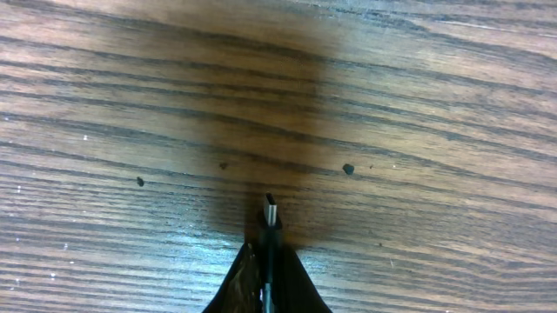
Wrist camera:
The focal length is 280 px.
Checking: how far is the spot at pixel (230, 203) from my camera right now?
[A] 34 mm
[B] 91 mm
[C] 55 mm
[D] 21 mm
[B] 91 mm
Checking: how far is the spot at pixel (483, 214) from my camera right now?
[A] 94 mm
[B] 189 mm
[A] 94 mm
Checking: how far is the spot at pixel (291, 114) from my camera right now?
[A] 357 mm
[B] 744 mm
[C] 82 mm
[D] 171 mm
[C] 82 mm
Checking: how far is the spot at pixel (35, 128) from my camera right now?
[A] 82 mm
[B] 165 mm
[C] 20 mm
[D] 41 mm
[A] 82 mm
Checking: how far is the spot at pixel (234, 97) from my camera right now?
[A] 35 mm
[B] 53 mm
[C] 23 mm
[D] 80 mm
[D] 80 mm
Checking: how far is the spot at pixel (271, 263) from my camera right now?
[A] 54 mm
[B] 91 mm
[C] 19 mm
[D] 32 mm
[B] 91 mm
